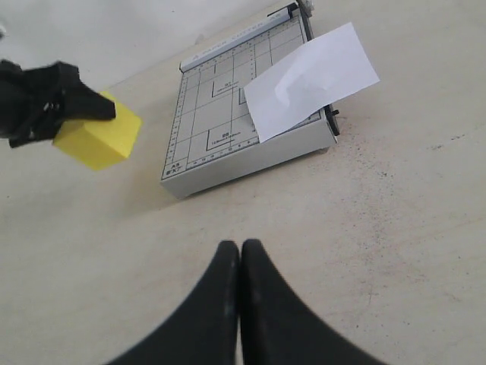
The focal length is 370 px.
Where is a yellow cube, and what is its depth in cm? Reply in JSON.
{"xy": [100, 144], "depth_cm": 33.4}
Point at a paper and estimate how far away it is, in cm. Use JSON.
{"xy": [329, 68], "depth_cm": 35.6}
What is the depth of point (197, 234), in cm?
36.5
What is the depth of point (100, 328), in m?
0.350
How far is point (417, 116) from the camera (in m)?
0.325
